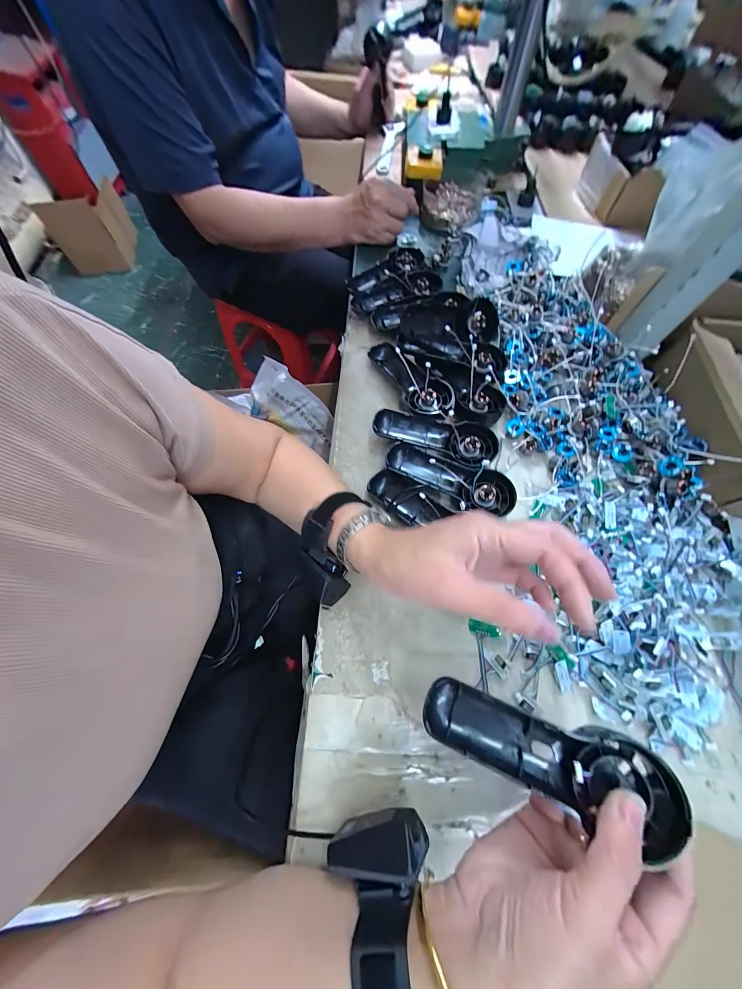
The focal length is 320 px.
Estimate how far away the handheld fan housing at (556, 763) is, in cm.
20.8
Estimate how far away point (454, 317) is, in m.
0.414
